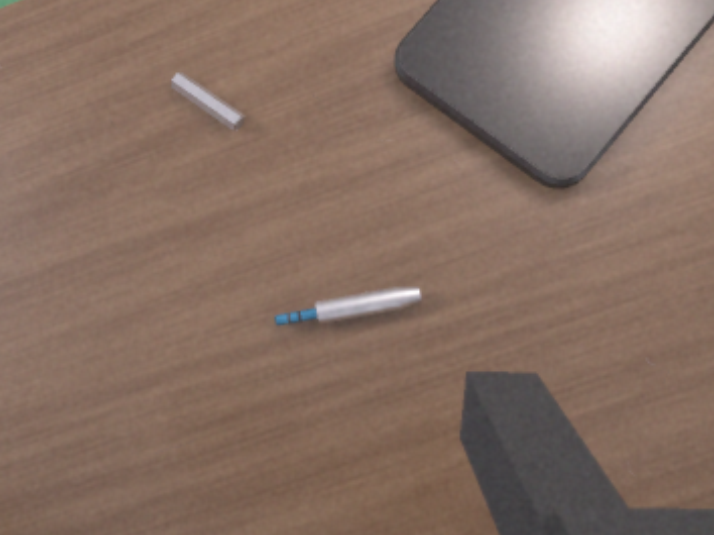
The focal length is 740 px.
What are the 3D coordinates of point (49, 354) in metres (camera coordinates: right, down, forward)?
(-0.105, 0.030, 0.247)

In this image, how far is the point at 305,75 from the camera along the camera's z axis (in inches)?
10.13

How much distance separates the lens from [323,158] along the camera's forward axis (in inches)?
9.92

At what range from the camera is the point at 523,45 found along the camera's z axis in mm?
245

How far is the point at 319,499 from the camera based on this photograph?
23.5 centimetres

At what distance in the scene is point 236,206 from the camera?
25.1 centimetres

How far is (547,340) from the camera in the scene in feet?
0.783

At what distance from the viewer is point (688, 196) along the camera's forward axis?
243 mm

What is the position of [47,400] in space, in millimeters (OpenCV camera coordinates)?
(-104, 45, 245)

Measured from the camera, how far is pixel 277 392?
241mm

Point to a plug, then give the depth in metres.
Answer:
(355, 305), 0.236 metres
